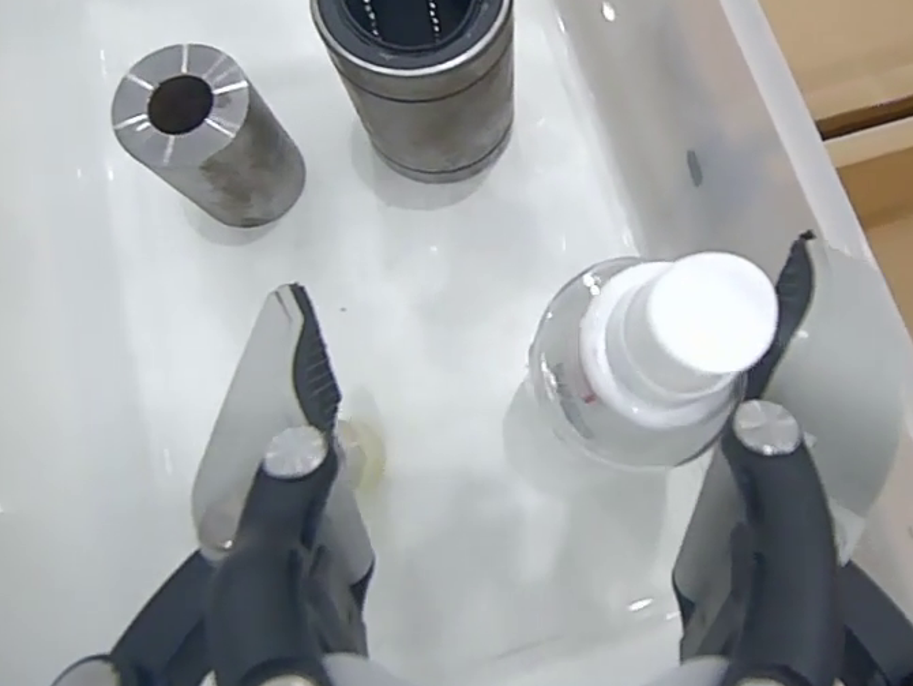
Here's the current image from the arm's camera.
Looking at the steel sleeve at pixel (213, 135), how wide is it? (Unit: cm) ~3.7 centimeters
Work out how far the linear bearing at pixel (423, 49) is from the camera's viewpoint. (Unit: cm) ~16.3 centimeters
